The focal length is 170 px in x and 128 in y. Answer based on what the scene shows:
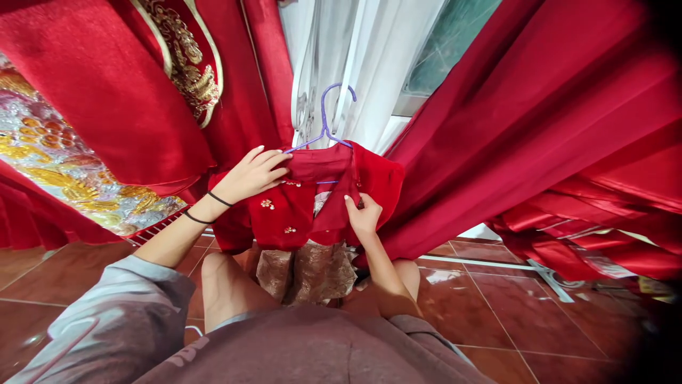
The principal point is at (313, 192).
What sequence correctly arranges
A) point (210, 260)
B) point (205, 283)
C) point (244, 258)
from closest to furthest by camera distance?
1. point (205, 283)
2. point (210, 260)
3. point (244, 258)

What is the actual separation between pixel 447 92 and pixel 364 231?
1.422ft

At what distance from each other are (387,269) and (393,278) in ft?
0.08

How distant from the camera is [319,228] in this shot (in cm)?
42.8

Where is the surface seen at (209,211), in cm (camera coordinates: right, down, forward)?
(-16.6, 4.0, 26.8)

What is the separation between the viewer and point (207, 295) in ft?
1.49

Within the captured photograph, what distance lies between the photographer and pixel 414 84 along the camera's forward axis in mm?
540

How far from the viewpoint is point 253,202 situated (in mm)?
357

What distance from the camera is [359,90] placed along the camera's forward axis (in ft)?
1.34

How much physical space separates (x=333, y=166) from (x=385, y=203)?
0.691ft

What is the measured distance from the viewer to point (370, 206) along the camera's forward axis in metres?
0.31

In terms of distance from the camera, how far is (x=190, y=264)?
1.01 metres

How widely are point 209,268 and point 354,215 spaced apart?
517 mm

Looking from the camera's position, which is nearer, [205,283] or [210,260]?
[205,283]

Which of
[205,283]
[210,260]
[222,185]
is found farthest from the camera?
[210,260]

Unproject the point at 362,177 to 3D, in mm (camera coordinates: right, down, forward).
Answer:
(108, -43, 366)

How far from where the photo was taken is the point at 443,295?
1014 millimetres

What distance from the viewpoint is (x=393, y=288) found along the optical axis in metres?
0.30

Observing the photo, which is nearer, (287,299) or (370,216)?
(370,216)

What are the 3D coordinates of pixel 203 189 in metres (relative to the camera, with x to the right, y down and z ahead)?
(-0.224, -0.008, 0.343)

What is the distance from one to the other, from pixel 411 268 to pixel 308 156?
59.9 cm

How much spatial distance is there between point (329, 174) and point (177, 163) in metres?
0.26

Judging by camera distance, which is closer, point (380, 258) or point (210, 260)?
point (380, 258)
